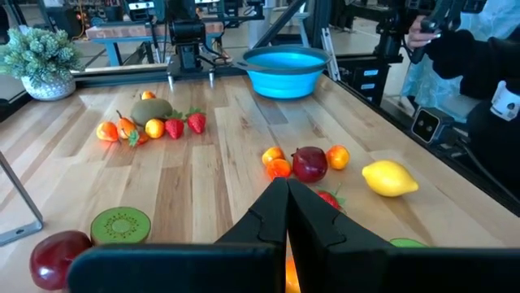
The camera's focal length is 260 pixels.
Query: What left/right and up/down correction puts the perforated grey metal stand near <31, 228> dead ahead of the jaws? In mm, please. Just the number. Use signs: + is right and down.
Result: [-268, 128]
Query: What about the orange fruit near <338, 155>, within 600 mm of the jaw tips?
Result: Yes.
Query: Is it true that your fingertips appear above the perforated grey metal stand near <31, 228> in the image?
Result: Yes.
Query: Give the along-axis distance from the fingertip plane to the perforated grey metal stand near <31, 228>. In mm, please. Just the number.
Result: 145
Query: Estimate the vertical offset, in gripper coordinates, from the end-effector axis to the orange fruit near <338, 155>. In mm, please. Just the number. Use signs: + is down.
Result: 80
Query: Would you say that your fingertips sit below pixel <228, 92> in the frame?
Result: Yes.
